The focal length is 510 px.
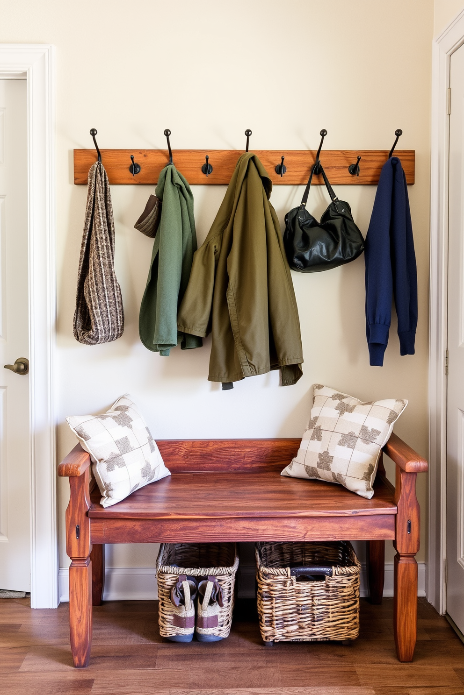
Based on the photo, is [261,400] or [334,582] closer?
[334,582]

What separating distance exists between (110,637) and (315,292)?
4.99 feet

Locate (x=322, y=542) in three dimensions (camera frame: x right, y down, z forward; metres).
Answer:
(0.36, 0.77, 2.02)

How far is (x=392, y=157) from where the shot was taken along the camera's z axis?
198cm

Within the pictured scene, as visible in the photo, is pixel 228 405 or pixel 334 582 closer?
pixel 334 582

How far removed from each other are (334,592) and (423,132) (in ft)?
5.88

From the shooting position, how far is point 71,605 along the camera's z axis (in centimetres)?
167

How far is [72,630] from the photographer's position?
1.67m

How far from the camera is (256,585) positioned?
2.08 m

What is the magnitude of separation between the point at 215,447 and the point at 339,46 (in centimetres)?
168

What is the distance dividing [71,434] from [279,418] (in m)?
0.85

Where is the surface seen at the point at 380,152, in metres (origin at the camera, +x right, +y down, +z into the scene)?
(0.59, -0.78, 2.04)

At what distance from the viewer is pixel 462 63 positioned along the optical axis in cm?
184

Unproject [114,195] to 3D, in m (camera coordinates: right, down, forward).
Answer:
(-0.47, -0.61, 2.05)

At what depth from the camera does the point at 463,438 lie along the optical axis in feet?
6.09

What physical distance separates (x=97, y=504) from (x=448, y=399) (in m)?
1.36

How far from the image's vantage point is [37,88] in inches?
78.1

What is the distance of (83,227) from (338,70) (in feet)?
3.90

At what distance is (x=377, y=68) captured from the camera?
2049 millimetres

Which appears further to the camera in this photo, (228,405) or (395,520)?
(228,405)

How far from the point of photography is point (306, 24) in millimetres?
2023
